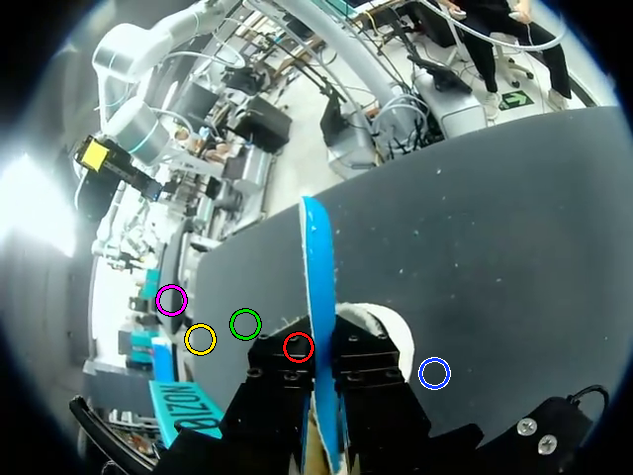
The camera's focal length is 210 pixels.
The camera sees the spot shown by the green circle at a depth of 31.3 centimeters.
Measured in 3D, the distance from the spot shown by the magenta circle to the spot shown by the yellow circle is 69.6 centimeters.
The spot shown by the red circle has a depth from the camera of 7.7 centimeters.
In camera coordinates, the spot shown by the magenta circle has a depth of 92.4 centimeters.
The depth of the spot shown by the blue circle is 12.6 centimeters.
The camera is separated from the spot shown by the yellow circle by 46.0 centimeters.
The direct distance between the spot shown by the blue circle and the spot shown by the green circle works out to 28.9 centimeters.
